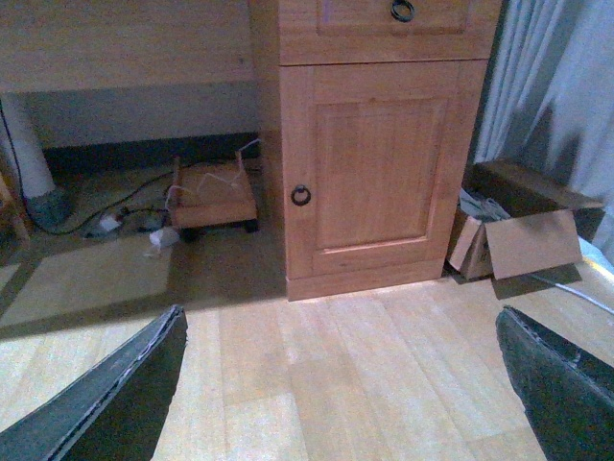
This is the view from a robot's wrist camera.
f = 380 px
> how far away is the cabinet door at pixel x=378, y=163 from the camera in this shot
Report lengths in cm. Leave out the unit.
79.3
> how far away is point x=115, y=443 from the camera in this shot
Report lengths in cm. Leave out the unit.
7.1
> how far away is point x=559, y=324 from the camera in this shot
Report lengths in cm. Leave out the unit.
86.1
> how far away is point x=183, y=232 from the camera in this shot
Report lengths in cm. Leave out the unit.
121.1
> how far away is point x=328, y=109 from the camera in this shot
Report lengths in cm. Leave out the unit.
71.5
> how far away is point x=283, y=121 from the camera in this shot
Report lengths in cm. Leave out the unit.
70.8
